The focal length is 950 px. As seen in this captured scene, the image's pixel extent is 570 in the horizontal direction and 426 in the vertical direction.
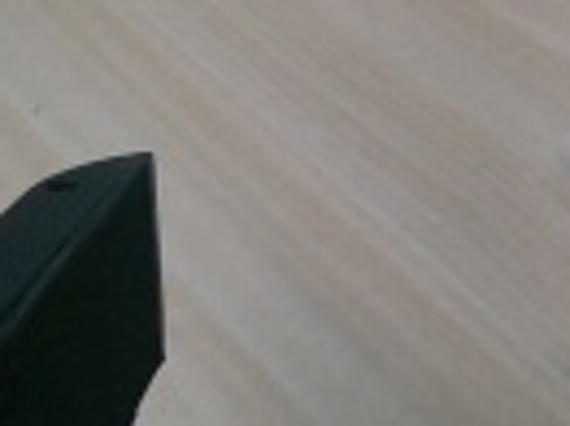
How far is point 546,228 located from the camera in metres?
0.157

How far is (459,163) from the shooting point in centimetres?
16.6

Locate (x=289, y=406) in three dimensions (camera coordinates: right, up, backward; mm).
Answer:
(1, -30, -153)

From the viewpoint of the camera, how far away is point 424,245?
160mm

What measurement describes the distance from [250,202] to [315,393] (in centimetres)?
3.8

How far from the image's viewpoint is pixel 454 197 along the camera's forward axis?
0.537ft

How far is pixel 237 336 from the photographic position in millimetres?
161

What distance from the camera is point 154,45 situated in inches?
7.67

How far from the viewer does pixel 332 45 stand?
0.606 feet

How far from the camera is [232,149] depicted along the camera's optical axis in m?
0.178

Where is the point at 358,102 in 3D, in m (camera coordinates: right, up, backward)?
(0.014, 0.021, -0.177)

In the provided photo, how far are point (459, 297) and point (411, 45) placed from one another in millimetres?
53

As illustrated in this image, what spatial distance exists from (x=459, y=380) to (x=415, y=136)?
0.151 ft

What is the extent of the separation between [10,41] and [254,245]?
2.97 inches

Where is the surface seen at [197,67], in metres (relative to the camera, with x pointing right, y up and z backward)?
(-0.017, 0.029, -0.190)

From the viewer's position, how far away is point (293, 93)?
18.1 centimetres
